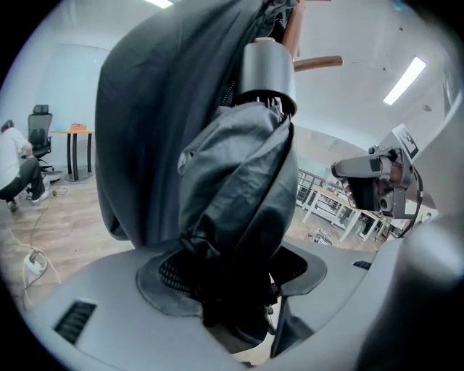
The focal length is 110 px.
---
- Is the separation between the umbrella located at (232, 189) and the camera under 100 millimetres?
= Yes.
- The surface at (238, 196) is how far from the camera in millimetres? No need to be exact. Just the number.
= 68
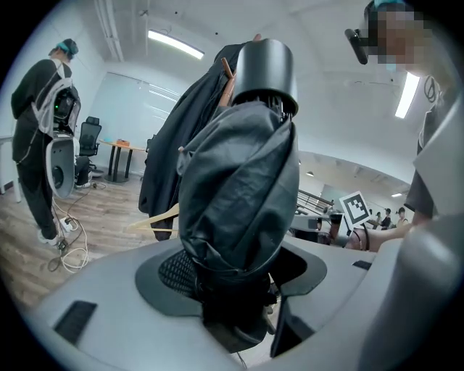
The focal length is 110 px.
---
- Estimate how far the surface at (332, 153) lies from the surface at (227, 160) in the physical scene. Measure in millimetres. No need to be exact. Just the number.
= 3565
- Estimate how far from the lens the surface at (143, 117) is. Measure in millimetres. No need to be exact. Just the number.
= 2102
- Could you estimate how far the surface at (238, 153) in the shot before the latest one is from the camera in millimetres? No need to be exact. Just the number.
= 70
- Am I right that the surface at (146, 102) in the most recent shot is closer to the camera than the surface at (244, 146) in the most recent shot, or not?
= No.
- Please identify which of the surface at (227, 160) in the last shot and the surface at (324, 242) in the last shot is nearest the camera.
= surface at (227, 160) in the last shot
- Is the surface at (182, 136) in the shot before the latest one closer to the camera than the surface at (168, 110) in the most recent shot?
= Yes.
